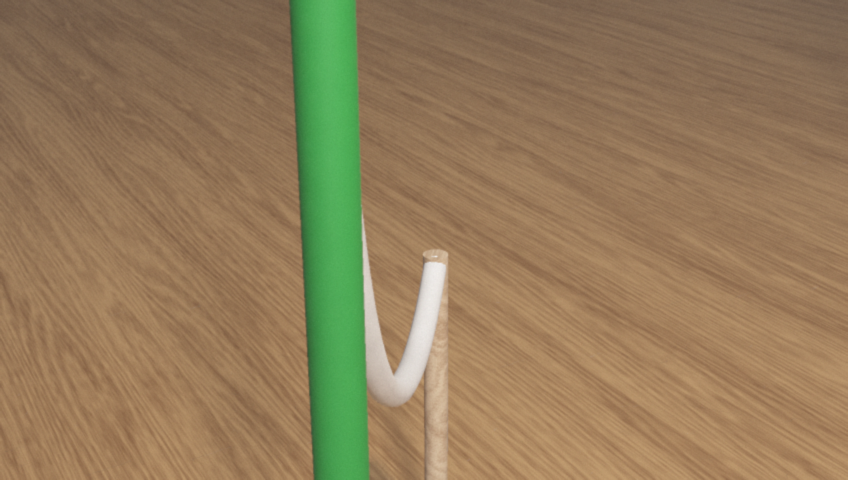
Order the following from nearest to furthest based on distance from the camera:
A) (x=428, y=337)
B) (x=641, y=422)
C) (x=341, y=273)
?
(x=341, y=273) < (x=428, y=337) < (x=641, y=422)

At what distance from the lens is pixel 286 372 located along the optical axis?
2.888ft

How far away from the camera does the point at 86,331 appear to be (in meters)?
0.94

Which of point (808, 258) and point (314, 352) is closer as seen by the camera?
point (314, 352)

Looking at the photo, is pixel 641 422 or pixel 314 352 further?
pixel 641 422

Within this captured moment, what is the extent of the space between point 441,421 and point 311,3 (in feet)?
1.20

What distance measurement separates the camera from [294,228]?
3.744ft

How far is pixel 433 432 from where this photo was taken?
0.65 m

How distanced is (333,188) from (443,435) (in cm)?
33.3

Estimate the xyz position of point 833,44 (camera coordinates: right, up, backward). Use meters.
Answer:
(0.631, 0.301, -1.814)

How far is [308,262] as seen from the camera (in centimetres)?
35.6

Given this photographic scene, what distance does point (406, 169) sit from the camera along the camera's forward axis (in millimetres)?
1296

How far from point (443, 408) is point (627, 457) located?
0.607ft

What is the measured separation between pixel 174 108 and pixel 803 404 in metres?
0.95

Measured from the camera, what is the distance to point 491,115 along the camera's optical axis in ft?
4.86

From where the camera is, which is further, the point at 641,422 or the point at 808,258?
the point at 808,258

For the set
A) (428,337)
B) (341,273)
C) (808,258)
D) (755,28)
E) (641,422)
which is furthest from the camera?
(755,28)

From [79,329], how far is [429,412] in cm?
41.3

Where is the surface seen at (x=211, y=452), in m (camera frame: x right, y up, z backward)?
(-0.141, -0.141, -0.782)

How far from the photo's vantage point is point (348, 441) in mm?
378

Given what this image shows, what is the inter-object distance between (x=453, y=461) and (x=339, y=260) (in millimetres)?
442

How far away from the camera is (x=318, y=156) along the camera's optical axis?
340 millimetres

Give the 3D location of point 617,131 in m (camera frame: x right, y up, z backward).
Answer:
(0.233, 0.131, -1.417)
